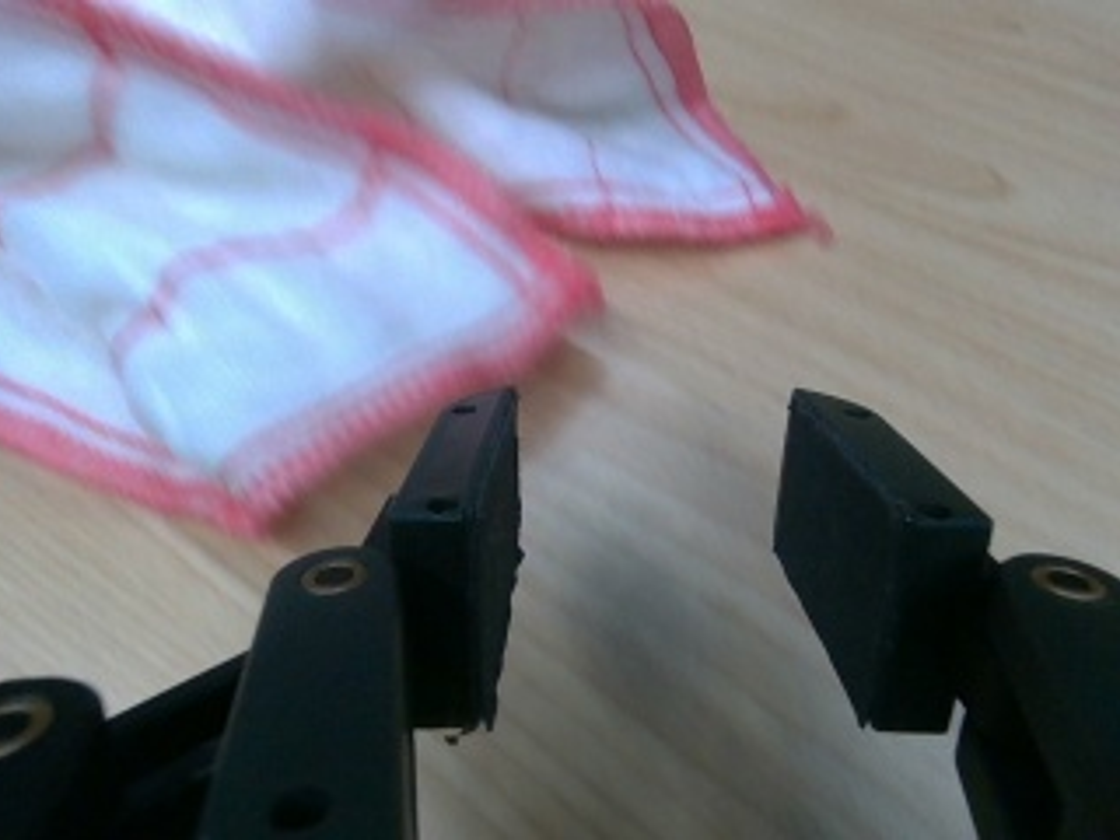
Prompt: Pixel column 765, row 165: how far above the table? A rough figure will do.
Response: 0 mm

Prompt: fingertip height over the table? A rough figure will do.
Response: 25 mm

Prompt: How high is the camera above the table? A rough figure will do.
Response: 125 mm

